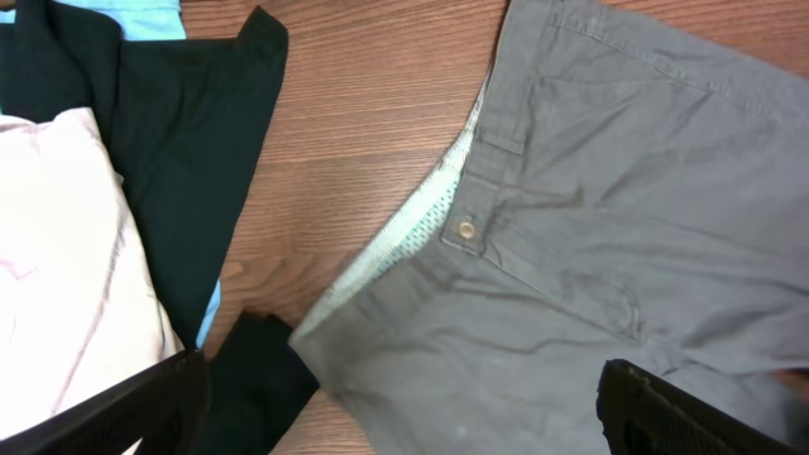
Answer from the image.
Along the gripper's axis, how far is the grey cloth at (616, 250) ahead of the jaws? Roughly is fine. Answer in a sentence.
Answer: Depth-wise, along the approach, the grey cloth at (616, 250) lies in front of the fingers by 28 cm.
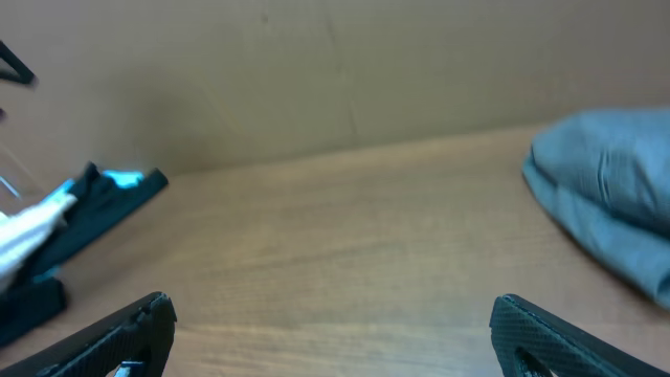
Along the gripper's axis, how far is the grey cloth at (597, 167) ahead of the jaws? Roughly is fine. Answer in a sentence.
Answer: Depth-wise, along the approach, the grey cloth at (597, 167) lies in front of the fingers by 25 cm.
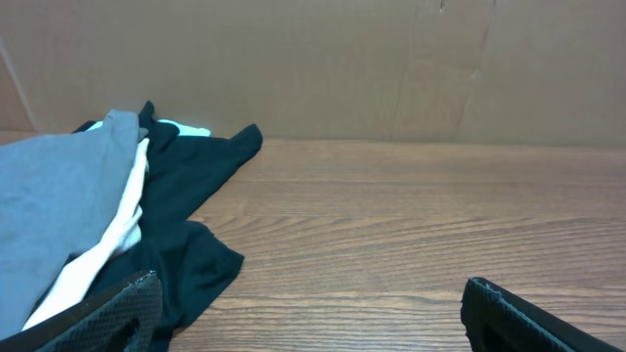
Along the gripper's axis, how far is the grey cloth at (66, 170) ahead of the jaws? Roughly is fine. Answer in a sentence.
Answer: Depth-wise, along the approach, the grey cloth at (66, 170) lies in front of the fingers by 23 cm.
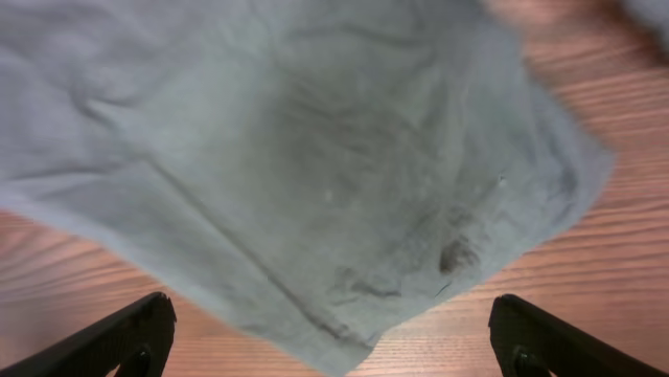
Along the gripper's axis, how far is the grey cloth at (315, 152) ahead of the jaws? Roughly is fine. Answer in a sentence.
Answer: Depth-wise, along the approach, the grey cloth at (315, 152) lies in front of the fingers by 13 cm.
